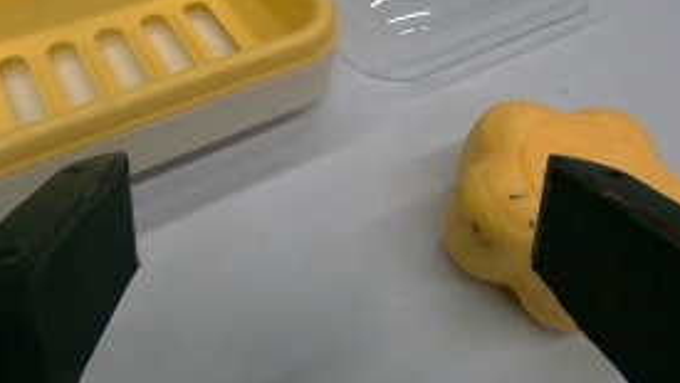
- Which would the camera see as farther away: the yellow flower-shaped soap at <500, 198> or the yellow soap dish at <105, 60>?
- Farther: the yellow soap dish
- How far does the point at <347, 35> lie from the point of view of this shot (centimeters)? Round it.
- About 21 cm.
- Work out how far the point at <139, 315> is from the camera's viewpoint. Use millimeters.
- I'd say 140 mm.
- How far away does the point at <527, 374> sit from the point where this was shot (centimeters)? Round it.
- Roughly 15 cm.
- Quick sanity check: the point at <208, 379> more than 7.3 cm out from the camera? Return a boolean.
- true
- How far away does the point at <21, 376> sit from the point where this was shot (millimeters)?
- Its depth is about 62 mm.
